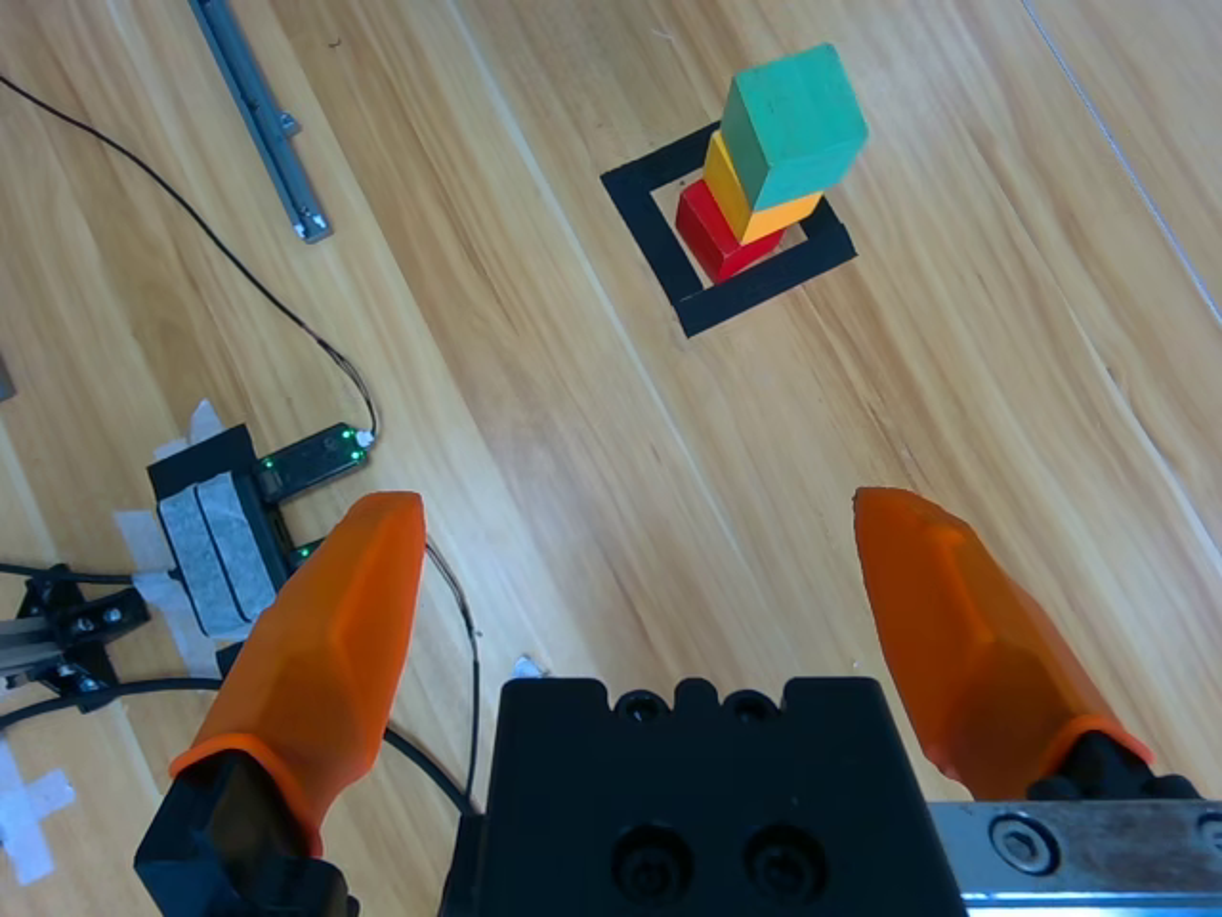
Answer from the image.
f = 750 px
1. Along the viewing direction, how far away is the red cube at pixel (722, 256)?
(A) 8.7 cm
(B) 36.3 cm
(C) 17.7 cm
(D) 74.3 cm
(B) 36.3 cm
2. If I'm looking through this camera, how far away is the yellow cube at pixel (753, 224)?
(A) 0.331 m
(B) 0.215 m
(A) 0.331 m
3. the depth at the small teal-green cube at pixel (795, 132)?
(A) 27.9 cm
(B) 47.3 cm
(A) 27.9 cm
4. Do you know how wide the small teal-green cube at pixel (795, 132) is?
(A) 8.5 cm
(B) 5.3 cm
(B) 5.3 cm
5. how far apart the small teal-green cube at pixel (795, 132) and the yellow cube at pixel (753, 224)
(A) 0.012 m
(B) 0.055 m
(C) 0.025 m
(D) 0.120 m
(B) 0.055 m
